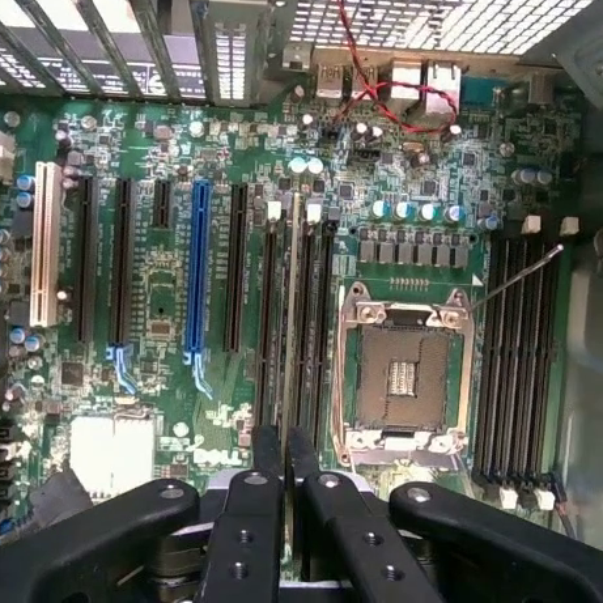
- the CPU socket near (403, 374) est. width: 77 mm
